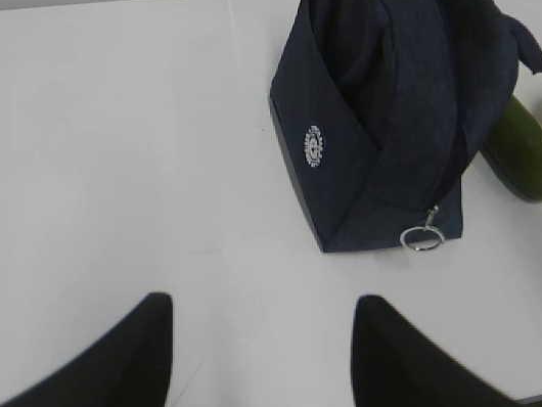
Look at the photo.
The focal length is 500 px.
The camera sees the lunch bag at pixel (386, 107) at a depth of 30.7 cm.
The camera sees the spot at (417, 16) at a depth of 30.2 cm.
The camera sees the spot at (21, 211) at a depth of 41.9 cm.
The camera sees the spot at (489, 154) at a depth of 45.9 cm.
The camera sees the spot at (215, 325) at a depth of 36.2 cm.
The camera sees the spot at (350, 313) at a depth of 37.1 cm.
